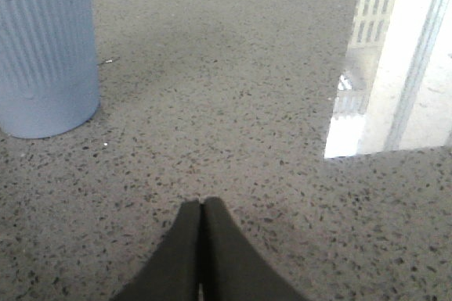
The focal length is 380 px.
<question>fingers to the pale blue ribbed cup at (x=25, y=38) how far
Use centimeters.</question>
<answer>11.3 cm.</answer>
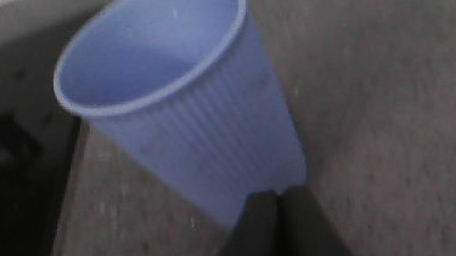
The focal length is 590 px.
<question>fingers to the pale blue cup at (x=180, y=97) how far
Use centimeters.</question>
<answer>9.4 cm.</answer>
